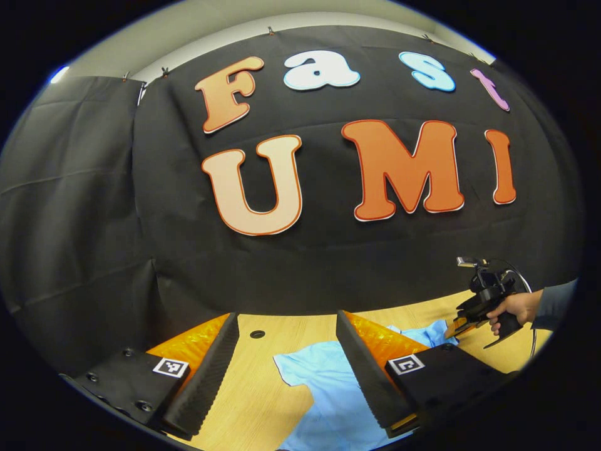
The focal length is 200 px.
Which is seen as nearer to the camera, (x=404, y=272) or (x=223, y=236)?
(x=404, y=272)

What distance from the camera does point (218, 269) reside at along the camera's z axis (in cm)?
67.9

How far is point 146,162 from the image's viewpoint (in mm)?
577

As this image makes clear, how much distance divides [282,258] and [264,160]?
35.0cm

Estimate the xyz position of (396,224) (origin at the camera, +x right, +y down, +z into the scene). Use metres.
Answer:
(0.286, -0.004, 0.548)

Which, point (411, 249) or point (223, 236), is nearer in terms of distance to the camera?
point (411, 249)

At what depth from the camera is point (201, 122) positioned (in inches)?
22.75

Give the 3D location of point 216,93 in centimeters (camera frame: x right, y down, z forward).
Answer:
(-29.6, -56.4, 54.1)

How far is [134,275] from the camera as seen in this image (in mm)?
528

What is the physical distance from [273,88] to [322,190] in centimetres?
43.2

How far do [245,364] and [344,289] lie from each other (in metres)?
0.421

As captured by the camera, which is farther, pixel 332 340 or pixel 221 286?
pixel 221 286

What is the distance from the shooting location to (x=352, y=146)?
20.52 inches

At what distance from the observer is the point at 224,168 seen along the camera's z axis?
23.30 inches

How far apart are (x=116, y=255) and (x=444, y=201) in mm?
1117

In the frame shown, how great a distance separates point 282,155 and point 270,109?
0.192 metres

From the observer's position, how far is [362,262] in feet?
1.942

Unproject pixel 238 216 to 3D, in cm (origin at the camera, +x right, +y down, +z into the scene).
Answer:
(-19.7, -3.3, 61.2)

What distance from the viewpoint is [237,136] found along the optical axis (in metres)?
0.565

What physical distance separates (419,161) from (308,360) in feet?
2.365

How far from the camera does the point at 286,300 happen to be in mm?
675
